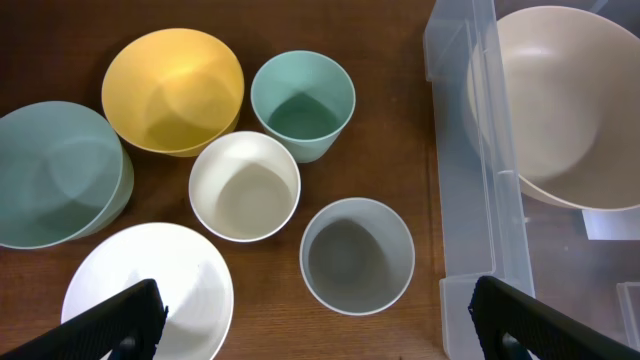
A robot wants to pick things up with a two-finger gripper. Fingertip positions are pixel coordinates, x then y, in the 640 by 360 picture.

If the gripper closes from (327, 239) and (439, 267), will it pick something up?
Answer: No

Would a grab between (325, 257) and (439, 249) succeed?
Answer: No

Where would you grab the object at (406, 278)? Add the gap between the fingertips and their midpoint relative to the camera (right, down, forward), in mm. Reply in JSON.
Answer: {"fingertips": [[333, 199], [371, 318]], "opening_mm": 90, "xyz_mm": [23, 56, 241]}

